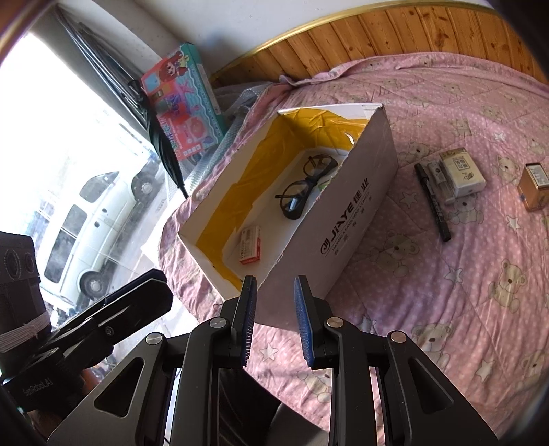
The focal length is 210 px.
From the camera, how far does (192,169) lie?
893mm

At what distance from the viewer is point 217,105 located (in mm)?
726

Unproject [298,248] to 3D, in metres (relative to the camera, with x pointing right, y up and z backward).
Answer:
(0.025, -0.019, -0.193)

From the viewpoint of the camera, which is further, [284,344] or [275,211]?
[275,211]

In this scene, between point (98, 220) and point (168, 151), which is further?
point (98, 220)

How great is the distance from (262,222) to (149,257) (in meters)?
0.500

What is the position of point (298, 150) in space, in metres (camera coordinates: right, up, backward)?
(0.057, 0.167, -0.437)

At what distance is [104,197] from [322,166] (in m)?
4.735

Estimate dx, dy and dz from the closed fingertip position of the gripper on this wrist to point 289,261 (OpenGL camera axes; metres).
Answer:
(0.014, 0.006, -0.061)

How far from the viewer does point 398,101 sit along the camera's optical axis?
357 millimetres

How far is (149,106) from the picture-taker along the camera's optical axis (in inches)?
27.58

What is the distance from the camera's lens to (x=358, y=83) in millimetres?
468

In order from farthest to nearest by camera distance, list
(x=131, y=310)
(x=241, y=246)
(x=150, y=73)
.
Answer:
(x=150, y=73)
(x=241, y=246)
(x=131, y=310)

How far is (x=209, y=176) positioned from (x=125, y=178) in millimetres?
4343

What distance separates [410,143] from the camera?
29.7 centimetres

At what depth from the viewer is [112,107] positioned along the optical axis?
30.82 inches

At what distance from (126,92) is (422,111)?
3.900 feet

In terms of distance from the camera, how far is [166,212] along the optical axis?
0.762 m

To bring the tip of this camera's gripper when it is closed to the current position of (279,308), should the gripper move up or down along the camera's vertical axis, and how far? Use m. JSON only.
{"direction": "down", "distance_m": 0.046}

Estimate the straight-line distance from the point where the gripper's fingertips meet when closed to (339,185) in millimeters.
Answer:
127

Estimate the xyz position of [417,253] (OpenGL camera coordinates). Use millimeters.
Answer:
(183, -33, -219)

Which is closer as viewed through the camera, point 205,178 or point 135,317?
point 135,317

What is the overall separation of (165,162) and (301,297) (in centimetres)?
77.4

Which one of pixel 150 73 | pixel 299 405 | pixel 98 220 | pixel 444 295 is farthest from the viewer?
pixel 98 220

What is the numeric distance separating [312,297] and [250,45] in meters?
0.895

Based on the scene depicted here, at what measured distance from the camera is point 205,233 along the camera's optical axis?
0.370 meters

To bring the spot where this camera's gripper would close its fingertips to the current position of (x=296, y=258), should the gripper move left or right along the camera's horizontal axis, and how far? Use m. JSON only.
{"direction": "right", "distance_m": 0.022}
